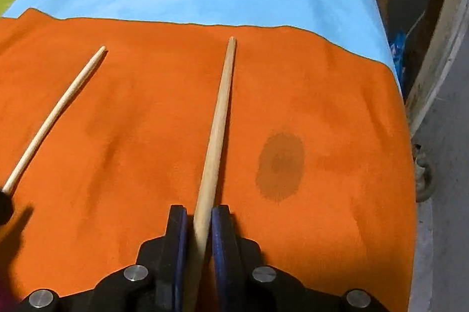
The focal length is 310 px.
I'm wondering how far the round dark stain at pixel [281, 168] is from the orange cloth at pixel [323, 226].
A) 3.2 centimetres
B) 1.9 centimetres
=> A) 3.2 centimetres
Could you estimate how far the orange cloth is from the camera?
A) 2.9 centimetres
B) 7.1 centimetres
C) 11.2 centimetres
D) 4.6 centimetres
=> C) 11.2 centimetres
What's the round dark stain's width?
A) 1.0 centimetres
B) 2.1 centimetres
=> B) 2.1 centimetres
